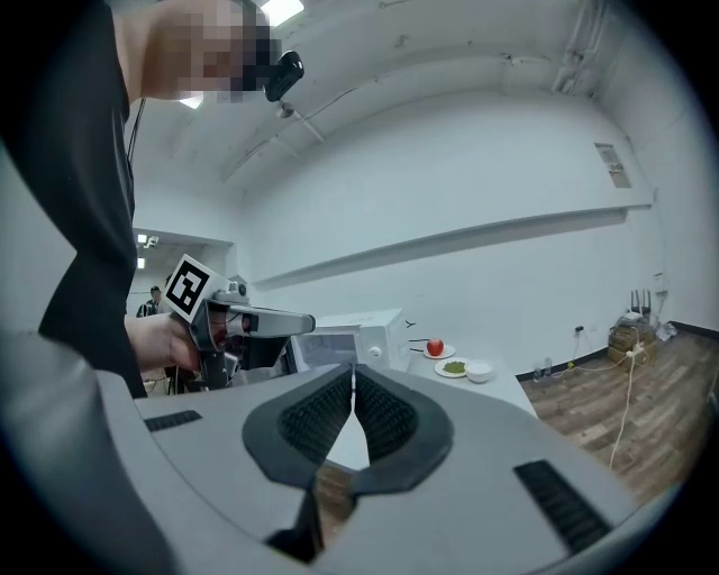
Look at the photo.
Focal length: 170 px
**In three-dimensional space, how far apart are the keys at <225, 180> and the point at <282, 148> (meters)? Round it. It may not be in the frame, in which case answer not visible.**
not visible

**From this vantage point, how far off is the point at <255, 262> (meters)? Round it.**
2.3 m

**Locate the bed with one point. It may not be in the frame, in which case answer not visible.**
not visible

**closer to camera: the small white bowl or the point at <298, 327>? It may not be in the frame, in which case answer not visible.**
the point at <298, 327>

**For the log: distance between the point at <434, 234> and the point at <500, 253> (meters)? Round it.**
0.6 m

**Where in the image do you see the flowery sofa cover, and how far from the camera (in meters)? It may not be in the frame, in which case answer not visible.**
not visible

